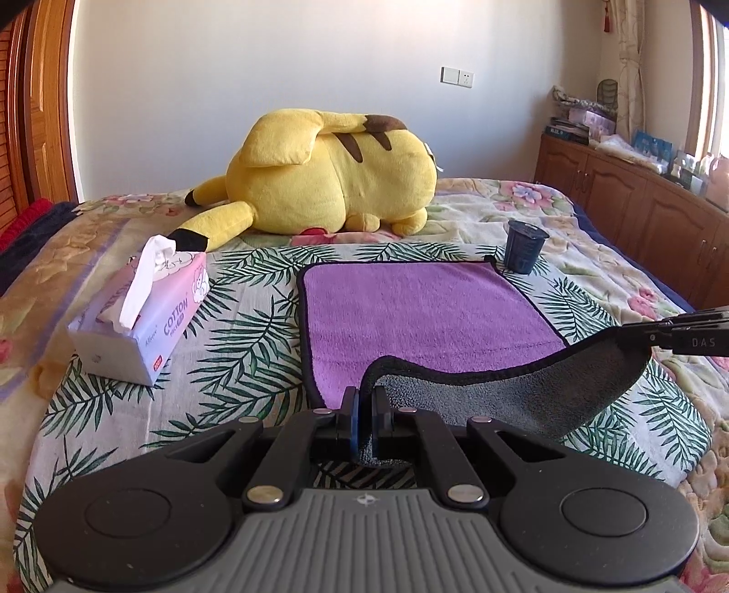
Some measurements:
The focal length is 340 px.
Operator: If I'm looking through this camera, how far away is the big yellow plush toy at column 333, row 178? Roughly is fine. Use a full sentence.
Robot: From the look of it, the big yellow plush toy at column 333, row 178 is 0.54 m from the camera.
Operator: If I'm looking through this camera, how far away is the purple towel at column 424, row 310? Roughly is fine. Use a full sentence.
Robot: From the look of it, the purple towel at column 424, row 310 is 0.37 m from the camera.
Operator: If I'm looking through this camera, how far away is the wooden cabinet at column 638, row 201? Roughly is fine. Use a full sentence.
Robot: From the look of it, the wooden cabinet at column 638, row 201 is 1.04 m from the camera.
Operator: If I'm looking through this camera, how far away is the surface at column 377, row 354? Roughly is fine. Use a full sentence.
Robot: From the look of it, the surface at column 377, row 354 is 0.30 m from the camera.
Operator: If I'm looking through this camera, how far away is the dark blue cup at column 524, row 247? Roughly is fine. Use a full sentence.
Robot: From the look of it, the dark blue cup at column 524, row 247 is 0.46 m from the camera.
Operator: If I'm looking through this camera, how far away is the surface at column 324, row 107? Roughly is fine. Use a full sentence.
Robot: From the look of it, the surface at column 324, row 107 is 1.32 m from the camera.
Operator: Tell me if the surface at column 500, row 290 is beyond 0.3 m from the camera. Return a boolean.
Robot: True
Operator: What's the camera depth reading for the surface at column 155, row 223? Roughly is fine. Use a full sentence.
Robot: From the look of it, the surface at column 155, row 223 is 0.56 m from the camera.
